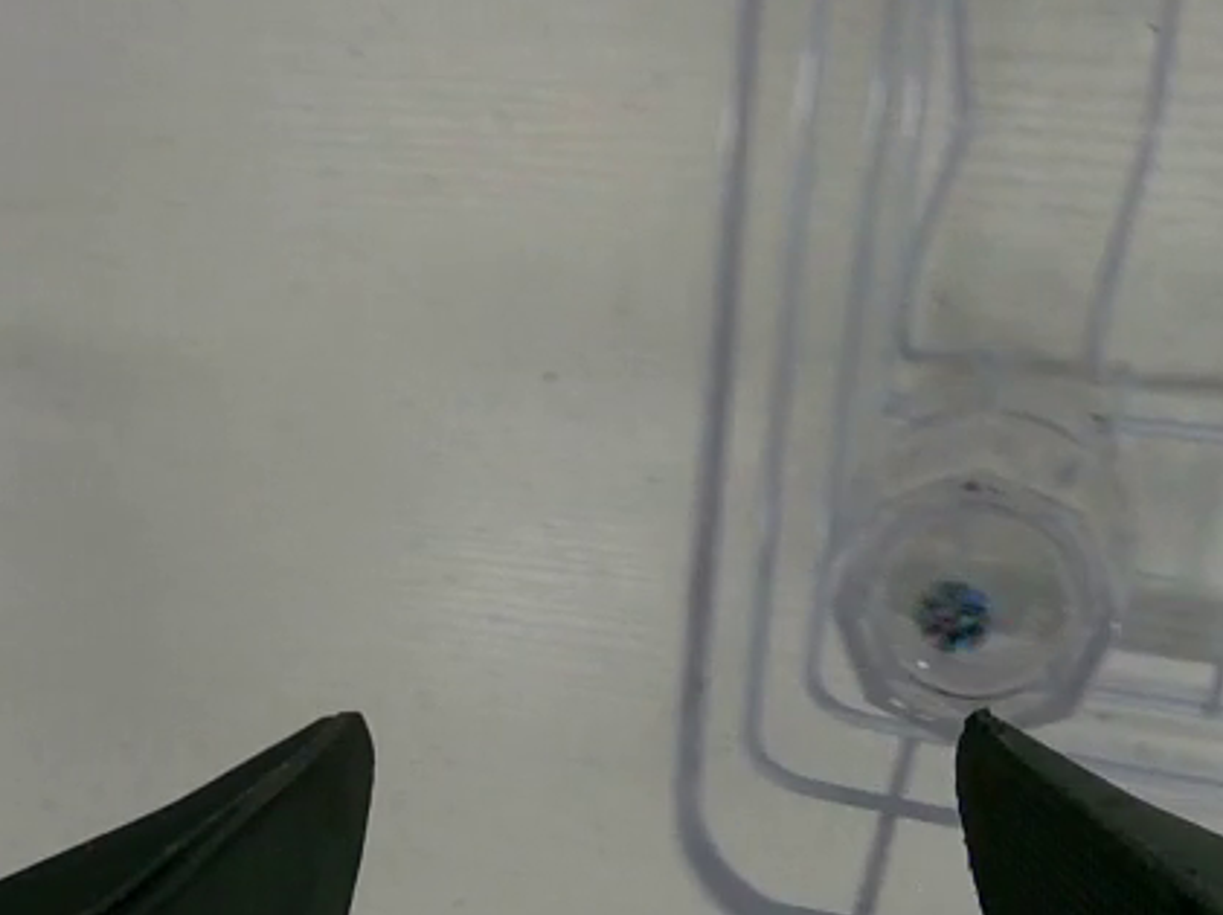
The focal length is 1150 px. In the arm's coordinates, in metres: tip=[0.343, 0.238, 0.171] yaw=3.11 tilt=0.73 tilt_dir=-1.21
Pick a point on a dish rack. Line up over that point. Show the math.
Dish rack: pixel (1201, 161)
Where the gripper would land: (858, 525)
Offset right in the picture ≈ 0.072 m
Offset up in the picture ≈ 0.084 m
Picture right, in the arm's axes = (cos(yaw), sin(yaw)) = (cos(3.11), sin(3.11)) = (-1.000, 0.032)
Picture up, in the arm's axes = (-sin(yaw), cos(yaw)) = (-0.032, -1.000)
Move = offset right × picture right + offset up × picture up = 0.072 × (-1.000, 0.032) + 0.084 × (-0.032, -1.000) = (-0.075, -0.082) m
New position = tip + move = (0.343, 0.238) + (-0.075, -0.082) = (0.268, 0.156) m
Distance to move = √((-0.075)² + (-0.082)²) = 0.111 m
Already lined up (within 0.02 m)? 0.111 ≥ 0.02, so no
